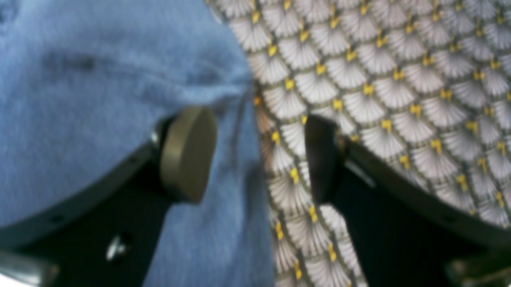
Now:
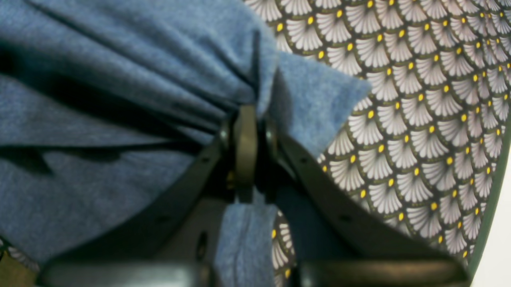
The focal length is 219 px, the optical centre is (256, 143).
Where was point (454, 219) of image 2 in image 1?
out of view
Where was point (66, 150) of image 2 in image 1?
out of view
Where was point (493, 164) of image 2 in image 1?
out of view
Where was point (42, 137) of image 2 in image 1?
out of view
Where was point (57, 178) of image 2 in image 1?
out of view
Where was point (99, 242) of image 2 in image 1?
on the gripper
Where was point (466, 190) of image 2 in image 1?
out of view
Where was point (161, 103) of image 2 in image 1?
out of view
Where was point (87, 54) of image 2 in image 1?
out of view
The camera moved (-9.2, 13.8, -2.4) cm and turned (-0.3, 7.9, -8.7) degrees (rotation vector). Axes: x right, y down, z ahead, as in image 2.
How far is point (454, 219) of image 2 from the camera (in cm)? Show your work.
Match in image 1: out of view, so can't triangulate
Depth ≈ 18.8 cm
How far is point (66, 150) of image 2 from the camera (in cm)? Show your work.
Match in image 1: out of view, so can't triangulate
Depth ≈ 11.9 cm
